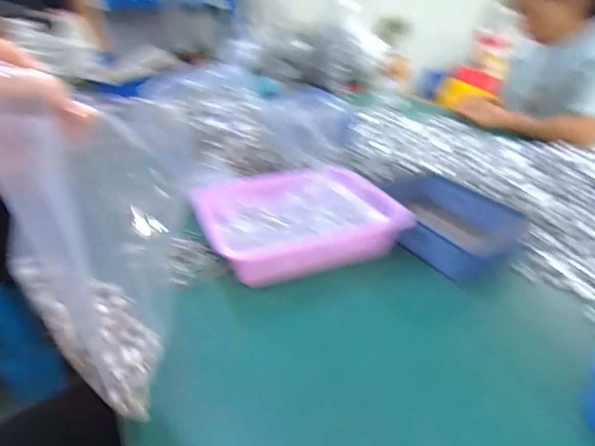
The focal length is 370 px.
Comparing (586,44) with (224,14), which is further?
(224,14)

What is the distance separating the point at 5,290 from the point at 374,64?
1.651 m

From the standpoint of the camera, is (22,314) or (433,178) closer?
(433,178)

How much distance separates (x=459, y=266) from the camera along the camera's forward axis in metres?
0.573

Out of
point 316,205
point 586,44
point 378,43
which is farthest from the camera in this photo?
point 378,43

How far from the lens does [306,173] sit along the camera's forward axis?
2.272 ft

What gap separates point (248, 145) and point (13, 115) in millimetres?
393

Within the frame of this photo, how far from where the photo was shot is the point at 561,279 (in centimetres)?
56.9

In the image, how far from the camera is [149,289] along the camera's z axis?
53.1cm

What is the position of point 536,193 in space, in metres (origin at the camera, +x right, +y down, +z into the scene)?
(0.450, -0.056, 0.705)

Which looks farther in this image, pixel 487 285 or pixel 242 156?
pixel 242 156

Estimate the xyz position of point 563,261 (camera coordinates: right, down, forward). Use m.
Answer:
(0.429, 0.061, 0.603)

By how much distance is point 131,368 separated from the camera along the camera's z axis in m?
0.329

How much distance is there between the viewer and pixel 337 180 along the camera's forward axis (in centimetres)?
66.5

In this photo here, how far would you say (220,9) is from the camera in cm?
209.5

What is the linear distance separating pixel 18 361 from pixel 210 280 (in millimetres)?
1258

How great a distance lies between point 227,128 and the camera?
2.448ft

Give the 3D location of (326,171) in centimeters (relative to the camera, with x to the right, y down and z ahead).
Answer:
(5.3, -9.4, 68.6)

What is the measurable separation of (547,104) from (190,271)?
44.40 inches

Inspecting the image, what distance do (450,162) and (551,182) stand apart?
0.218 m

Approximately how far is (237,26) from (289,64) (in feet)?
1.675

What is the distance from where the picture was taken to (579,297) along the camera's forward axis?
0.543 m

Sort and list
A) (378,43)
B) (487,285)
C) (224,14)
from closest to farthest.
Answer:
(487,285) → (378,43) → (224,14)
